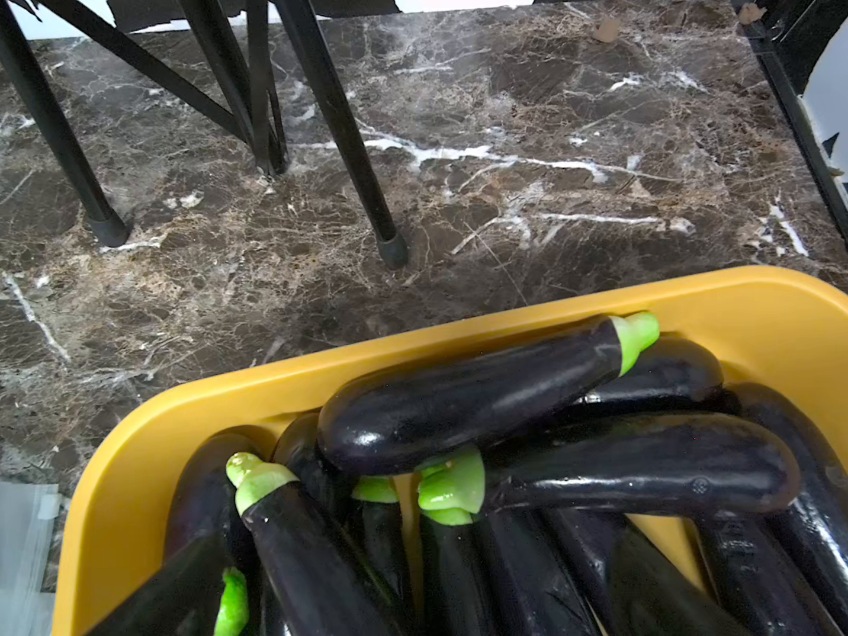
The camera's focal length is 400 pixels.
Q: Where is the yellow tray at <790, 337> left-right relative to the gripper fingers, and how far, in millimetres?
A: right 190
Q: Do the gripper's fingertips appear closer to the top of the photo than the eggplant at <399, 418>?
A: no
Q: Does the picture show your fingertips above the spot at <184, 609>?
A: yes
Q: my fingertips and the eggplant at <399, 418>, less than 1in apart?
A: no
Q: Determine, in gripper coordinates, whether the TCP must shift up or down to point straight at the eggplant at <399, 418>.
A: down
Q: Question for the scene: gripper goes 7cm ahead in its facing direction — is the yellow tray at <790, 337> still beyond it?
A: yes
